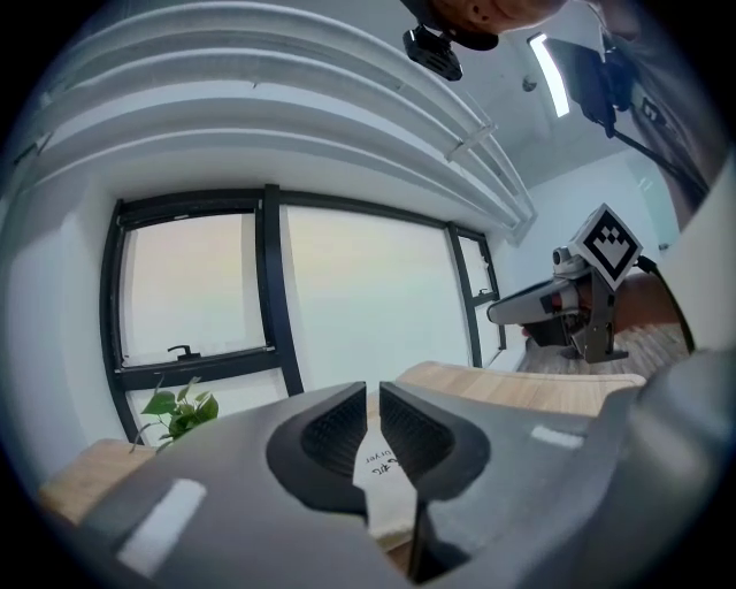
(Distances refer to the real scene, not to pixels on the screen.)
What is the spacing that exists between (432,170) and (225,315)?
164.6cm

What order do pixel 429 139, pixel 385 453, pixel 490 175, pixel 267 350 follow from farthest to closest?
pixel 490 175, pixel 429 139, pixel 267 350, pixel 385 453

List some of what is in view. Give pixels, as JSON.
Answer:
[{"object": "bag", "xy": [385, 465]}]

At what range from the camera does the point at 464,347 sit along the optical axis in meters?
1.56

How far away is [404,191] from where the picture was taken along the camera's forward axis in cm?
105.0

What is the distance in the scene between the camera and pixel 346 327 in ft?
3.23

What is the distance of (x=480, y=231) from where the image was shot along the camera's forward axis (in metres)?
2.01

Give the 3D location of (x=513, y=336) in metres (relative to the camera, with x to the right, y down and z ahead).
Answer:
(1.914, 0.522, 1.911)

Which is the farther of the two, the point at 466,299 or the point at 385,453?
the point at 466,299

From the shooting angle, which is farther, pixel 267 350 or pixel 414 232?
pixel 414 232

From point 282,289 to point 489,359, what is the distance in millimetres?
2262

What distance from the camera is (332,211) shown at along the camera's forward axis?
3.400ft

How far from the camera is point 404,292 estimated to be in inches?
48.81

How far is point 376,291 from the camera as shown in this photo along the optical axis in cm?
112.1

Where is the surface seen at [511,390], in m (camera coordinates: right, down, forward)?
(0.383, 0.254, 0.362)

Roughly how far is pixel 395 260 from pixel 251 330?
3.281 feet

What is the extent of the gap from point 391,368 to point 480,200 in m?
1.91

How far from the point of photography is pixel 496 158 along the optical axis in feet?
3.08
